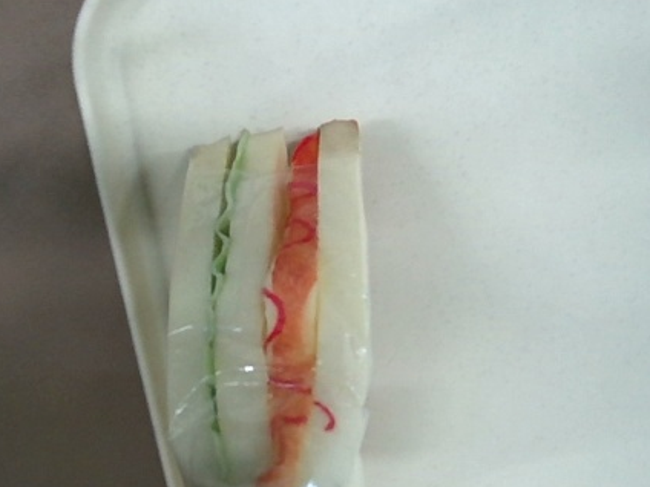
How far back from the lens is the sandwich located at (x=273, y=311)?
Approximately 13.7 cm.
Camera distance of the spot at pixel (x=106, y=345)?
20.9 cm, roughly.
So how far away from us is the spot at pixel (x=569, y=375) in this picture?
Close to 21.0 cm.
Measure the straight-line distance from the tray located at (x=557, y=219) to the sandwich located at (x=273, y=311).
Roughly 10.9 cm.
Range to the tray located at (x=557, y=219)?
Roughly 19.7 cm from the viewpoint.
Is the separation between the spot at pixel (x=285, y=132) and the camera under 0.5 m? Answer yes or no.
yes
